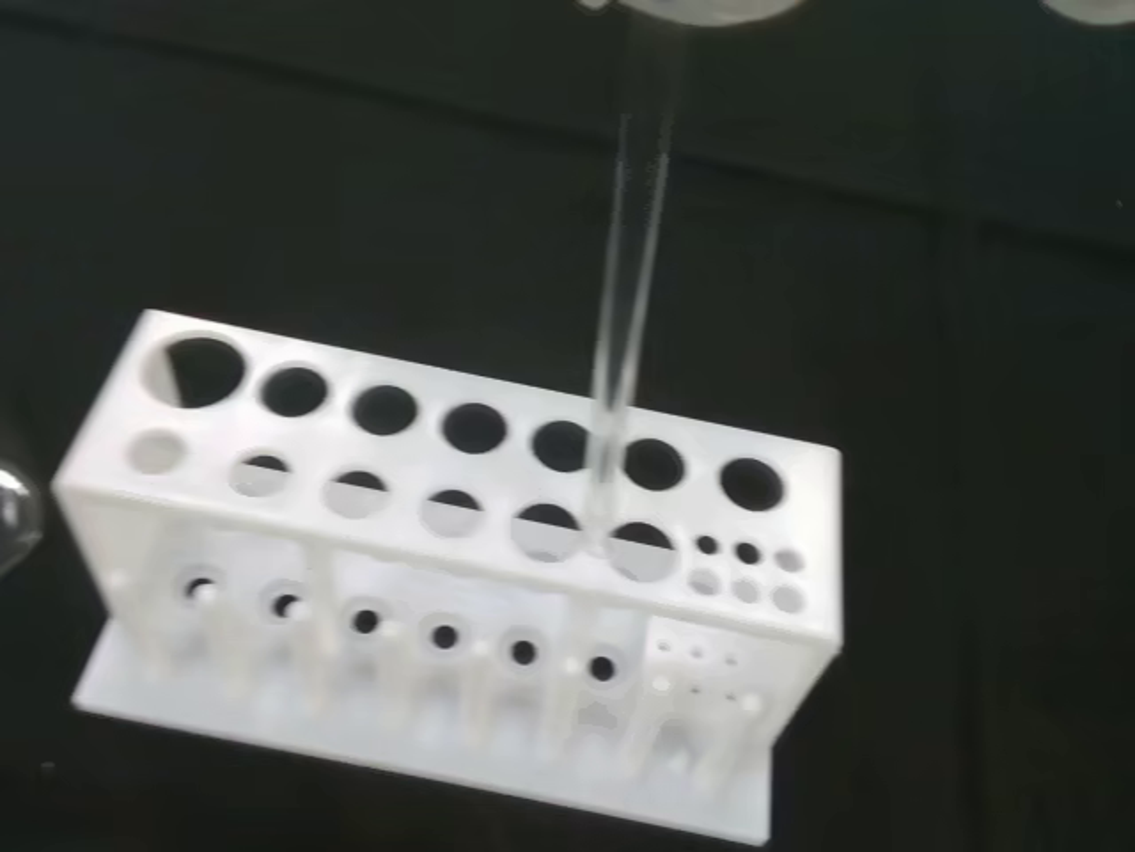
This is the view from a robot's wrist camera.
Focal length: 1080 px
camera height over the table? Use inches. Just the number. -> 14.1
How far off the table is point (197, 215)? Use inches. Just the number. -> 0.0
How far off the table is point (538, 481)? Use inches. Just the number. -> 3.5
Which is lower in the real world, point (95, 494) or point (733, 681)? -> point (733, 681)
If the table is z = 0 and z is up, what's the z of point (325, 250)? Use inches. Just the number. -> 0.0
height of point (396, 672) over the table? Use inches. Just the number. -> 1.7
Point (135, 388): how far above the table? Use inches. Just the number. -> 3.4
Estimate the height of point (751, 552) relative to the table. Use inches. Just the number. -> 3.2
